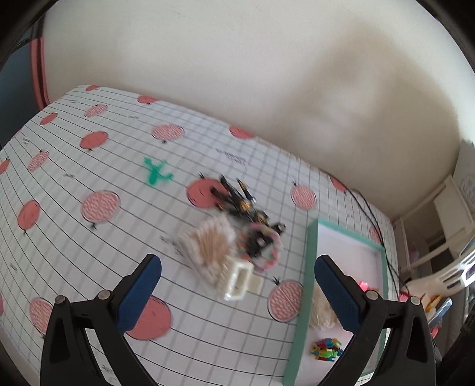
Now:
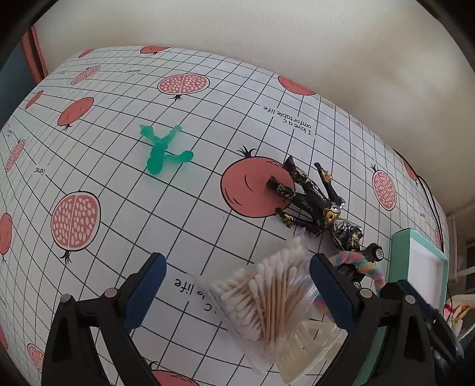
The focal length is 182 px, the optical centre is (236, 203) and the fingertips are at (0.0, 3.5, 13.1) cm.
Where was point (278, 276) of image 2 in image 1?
[211, 229]
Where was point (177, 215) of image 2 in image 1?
[163, 205]
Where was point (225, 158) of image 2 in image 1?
[190, 179]
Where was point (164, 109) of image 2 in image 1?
[156, 149]
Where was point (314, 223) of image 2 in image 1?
[236, 210]
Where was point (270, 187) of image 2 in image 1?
[212, 192]
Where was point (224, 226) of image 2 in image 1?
[188, 211]
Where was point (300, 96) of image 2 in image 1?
[243, 139]
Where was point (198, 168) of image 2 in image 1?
[175, 183]
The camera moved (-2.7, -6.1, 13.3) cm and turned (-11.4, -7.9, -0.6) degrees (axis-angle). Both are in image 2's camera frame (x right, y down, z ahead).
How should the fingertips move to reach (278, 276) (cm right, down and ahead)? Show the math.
In image 1: (211, 229)
Lens distortion: small
With the camera's turn undone = (211, 229) rotated by (11.4, 7.9, 0.6) degrees = (236, 192)
Parallax in y = 192 - 276 = -84 px
Pixels from centre = 192 - 203 = -11 px
Depth = (focal length * move down - pixels from centre * move ahead) / parallax = (182 * (-6.1) - (-11) * 13.3) / (-84) = (-1110.2 - (-146.3)) / (-84) = -963.9 / (-84) = 11.5 cm
Right of the camera ≈ 2.9 cm
Down from the camera ≈ 5.0 cm
Offset = (right, down, depth) - fingertips = (2.9, 5.0, 11.5) - (0.0, 3.5, 13.1) = (2.9, 1.5, -1.6) cm
Is that point where the fingertips would close? maybe
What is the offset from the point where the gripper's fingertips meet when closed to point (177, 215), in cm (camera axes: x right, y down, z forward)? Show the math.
In image 1: (163, 205)
Lens distortion: small
With the camera's turn undone = (163, 205) rotated by (11.4, 7.9, 0.6) degrees = (190, 168)
Parallax in y = 168 - 215 = -47 px
Pixels from centre = 168 - 203 = -35 px
Depth = (focal length * move down - pixels from centre * move ahead) / parallax = (182 * (-6.1) - (-35) * 13.3) / (-47) = (-1110.2 - (-465.5)) / (-47) = -644.7 / (-47) = 13.7 cm
Right of the camera ≈ -4.6 cm
Down from the camera ≈ 0.9 cm
Offset = (right, down, depth) - fingertips = (-4.6, 0.9, 13.7) - (0.0, 3.5, 13.1) = (-4.6, -2.6, 0.6) cm
Is that point where the fingertips would close? no
